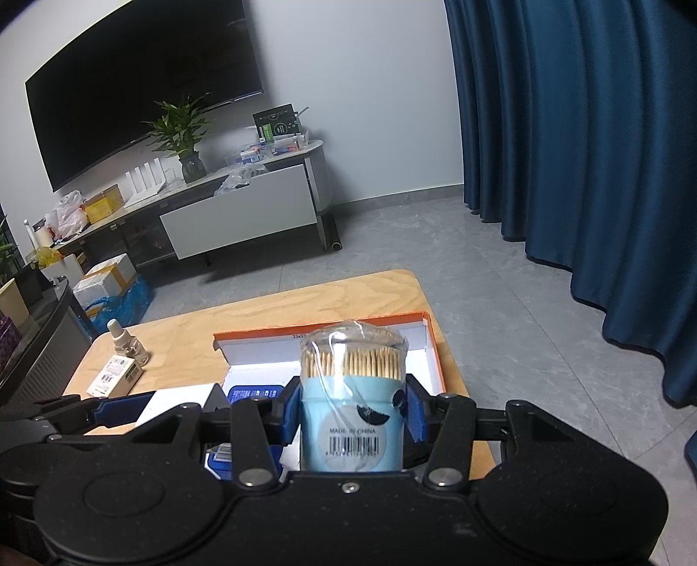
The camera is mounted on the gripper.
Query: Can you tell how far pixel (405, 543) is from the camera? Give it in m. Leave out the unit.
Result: 0.041
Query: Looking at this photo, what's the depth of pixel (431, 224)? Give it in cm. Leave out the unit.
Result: 145.0
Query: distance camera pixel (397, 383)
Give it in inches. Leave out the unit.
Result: 4.6
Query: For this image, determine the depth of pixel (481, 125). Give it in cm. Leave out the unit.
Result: 111.3
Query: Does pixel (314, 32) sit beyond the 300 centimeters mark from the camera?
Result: no
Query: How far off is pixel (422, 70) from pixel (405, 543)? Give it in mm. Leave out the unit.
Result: 1666
